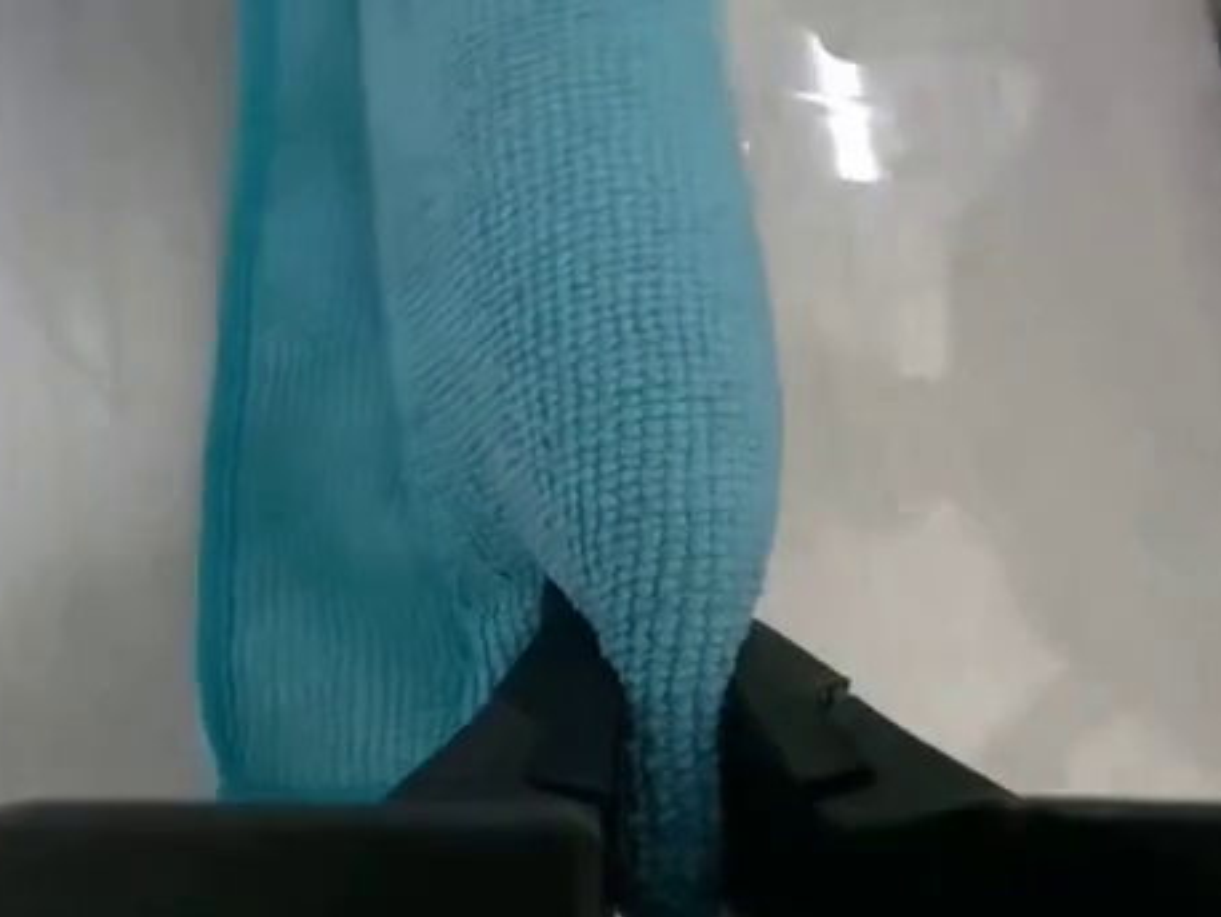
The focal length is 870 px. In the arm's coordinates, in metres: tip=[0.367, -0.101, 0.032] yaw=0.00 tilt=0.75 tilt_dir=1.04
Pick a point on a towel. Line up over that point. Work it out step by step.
Towel: pixel (494, 427)
Where the gripper would land: (526, 662)
Error right in the picture ≈ -0.024 m
Error up in the picture ≈ 0.023 m
Picture right, in the arm's axes = (cos(yaw), sin(yaw)) = (cos(0.00), sin(0.00)) = (1.000, 0.000)
Picture up, in the arm's axes = (-sin(yaw), cos(yaw)) = (0.000, 1.000)
Move = error right * picture right + error up * picture up = -0.024 * (1.000, 0.000) + 0.023 * (0.000, 1.000) = (-0.024, 0.023) m
New position = tip + move = (0.367, -0.101) + (-0.024, 0.023) = (0.343, -0.078) m
Distance to move = sqrt((-0.024)^2 + 0.023^2) = 0.033 m
Already lined up (within 0.02 m)? 0.033 >= 0.02, so no
